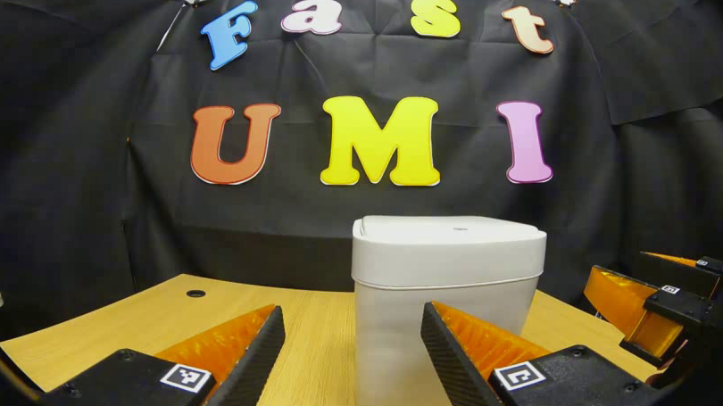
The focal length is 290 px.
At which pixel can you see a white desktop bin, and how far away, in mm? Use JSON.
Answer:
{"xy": [396, 321], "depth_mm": 233}

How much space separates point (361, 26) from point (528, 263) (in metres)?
0.956

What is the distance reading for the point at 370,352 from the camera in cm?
24.3

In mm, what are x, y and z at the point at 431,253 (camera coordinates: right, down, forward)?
(57, 47, 224)

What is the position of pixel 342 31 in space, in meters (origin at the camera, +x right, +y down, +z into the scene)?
(-0.063, -0.651, 0.797)

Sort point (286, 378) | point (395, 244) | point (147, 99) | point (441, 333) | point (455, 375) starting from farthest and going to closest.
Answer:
point (147, 99)
point (286, 378)
point (395, 244)
point (441, 333)
point (455, 375)

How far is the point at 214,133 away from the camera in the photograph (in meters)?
0.796

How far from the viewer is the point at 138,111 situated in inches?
28.78

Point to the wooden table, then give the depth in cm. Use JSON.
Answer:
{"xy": [146, 318], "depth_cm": 42.3}

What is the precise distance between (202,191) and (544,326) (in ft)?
3.221

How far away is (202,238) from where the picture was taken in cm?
78.7

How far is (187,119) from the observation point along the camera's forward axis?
789mm

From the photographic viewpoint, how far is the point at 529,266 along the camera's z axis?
0.224 metres

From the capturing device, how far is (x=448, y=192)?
0.788 m

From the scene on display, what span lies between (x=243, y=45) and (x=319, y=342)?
40.78 inches

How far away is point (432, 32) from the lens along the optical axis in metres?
0.788

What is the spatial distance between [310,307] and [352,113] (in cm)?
61.4

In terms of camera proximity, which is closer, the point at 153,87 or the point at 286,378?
the point at 286,378

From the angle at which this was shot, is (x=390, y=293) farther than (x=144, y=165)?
No
